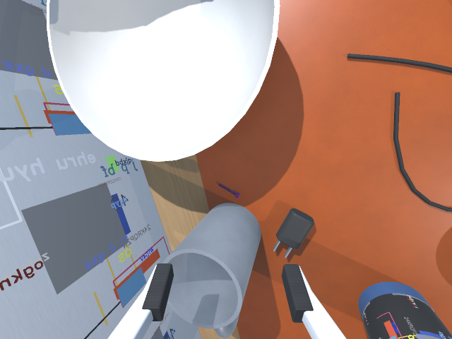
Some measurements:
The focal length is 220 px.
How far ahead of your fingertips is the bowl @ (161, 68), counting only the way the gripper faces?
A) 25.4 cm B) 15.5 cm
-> B
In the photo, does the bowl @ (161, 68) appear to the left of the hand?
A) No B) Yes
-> B
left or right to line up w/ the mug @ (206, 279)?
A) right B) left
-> B
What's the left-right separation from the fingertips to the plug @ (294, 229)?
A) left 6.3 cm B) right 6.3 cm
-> B
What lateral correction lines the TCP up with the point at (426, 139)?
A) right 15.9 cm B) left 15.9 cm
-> A
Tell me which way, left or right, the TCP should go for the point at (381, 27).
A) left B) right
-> B
